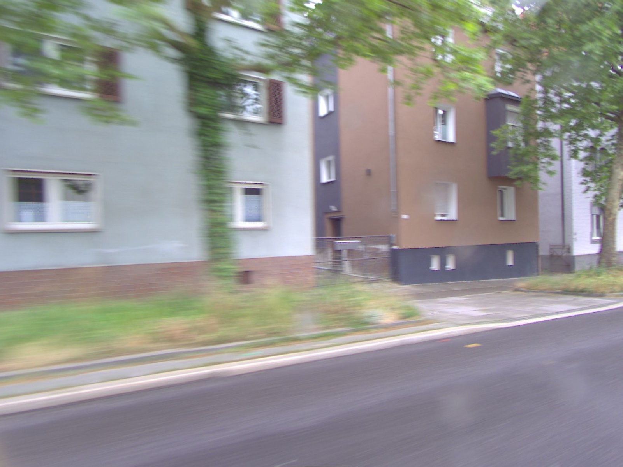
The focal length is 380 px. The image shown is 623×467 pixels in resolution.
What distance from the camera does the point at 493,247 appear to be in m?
17.6

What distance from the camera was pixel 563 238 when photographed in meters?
21.7

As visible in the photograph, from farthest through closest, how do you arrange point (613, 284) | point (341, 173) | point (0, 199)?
point (341, 173)
point (613, 284)
point (0, 199)

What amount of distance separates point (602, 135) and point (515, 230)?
5.22 metres

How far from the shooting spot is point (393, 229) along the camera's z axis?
1479cm

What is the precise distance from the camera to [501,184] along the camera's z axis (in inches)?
730

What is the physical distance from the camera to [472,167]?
16875 millimetres

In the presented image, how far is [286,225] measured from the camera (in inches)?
485

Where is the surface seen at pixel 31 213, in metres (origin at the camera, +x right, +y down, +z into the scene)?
(-6.65, -0.46, 9.16)

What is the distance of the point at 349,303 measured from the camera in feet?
19.9

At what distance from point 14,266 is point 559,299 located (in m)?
12.8

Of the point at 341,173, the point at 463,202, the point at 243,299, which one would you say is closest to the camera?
the point at 243,299

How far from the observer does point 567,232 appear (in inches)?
847

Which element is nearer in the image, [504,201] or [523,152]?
[523,152]

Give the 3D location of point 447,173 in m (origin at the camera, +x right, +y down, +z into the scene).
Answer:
(5.75, -2.41, 16.11)

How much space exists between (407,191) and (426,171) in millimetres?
1368

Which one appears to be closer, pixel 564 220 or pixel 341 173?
pixel 341 173

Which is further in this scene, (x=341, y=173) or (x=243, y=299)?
(x=341, y=173)

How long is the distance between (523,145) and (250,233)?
8888 mm

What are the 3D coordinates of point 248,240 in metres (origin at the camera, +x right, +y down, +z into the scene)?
(-1.92, 0.19, 11.65)

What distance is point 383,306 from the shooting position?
647 cm

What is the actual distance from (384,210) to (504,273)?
24.1 ft

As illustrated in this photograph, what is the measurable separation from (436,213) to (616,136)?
641 cm
